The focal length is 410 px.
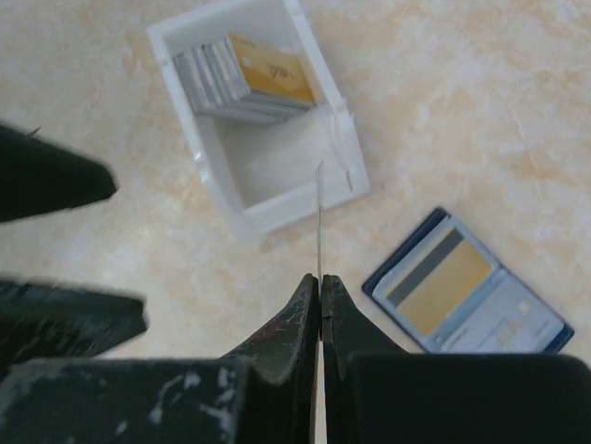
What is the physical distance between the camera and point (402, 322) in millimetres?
336

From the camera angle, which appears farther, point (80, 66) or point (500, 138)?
point (80, 66)

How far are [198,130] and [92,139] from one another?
0.485 ft

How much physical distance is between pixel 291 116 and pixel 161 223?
0.16 metres

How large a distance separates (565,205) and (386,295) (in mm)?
185

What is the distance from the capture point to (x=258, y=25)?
35.3cm

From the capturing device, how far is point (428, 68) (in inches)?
15.07

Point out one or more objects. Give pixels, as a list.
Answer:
- clear tray (288, 209)

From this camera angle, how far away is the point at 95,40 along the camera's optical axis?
426 millimetres

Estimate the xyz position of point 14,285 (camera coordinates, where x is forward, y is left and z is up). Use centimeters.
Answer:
(8.9, 5.8, -1.3)

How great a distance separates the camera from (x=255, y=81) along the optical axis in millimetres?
327

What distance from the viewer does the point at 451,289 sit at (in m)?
0.34

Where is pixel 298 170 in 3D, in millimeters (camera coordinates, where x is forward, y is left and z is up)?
(380, -4, 47)

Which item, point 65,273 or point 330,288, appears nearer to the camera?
point 330,288

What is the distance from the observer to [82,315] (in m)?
0.10

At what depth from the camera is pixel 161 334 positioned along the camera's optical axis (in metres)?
0.37

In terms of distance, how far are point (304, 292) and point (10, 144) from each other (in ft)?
0.32
